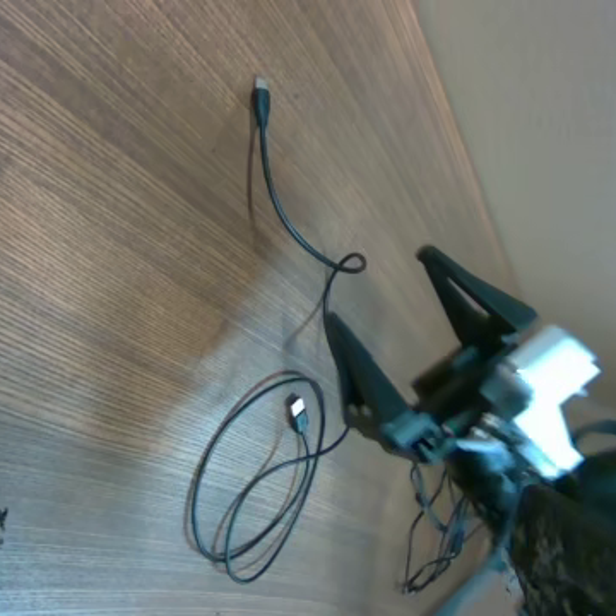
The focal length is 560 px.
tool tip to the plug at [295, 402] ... 35 cm
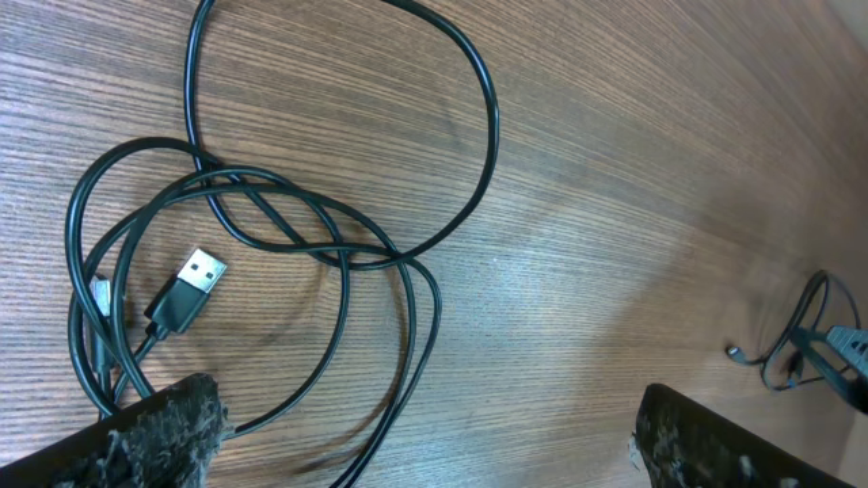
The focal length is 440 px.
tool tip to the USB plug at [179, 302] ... 11 cm
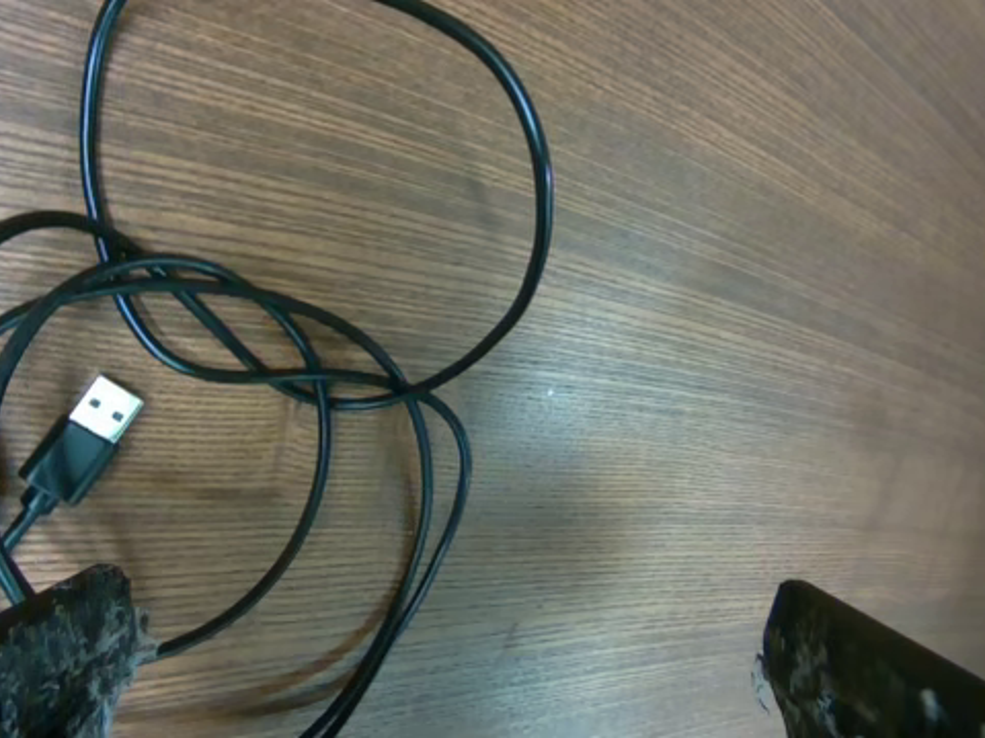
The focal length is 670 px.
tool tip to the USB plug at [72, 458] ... 11 cm
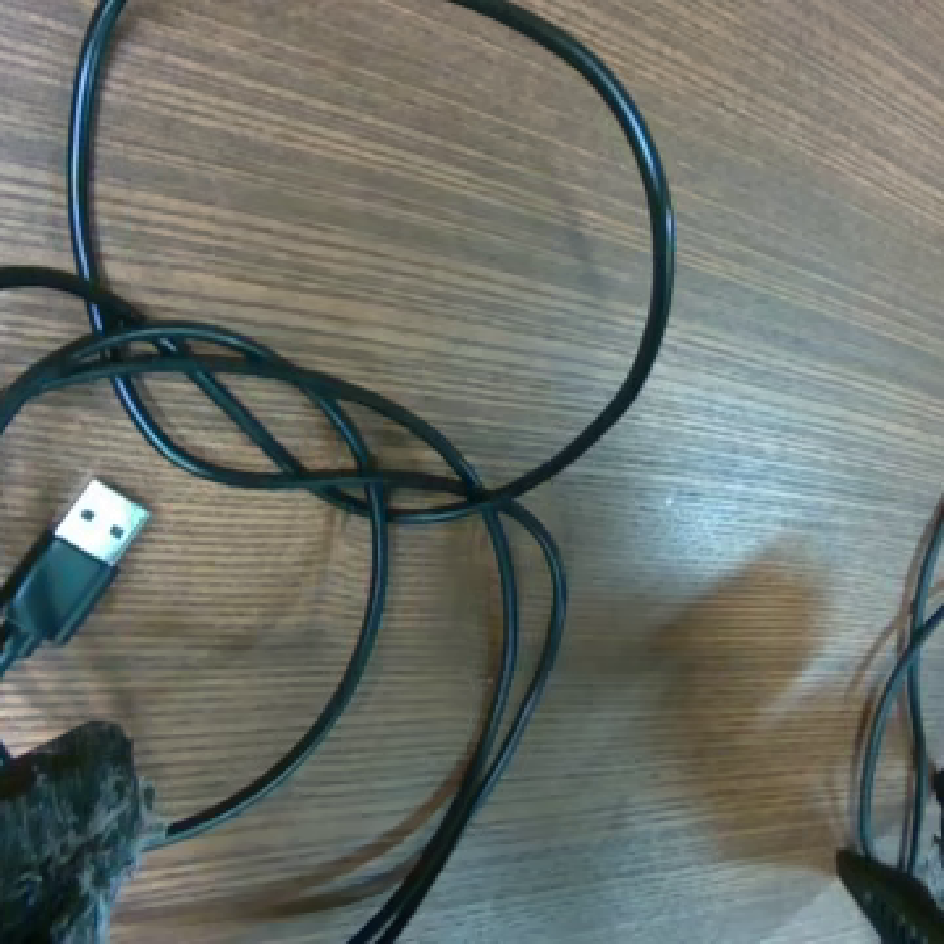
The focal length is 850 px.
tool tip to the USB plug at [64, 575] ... 11 cm
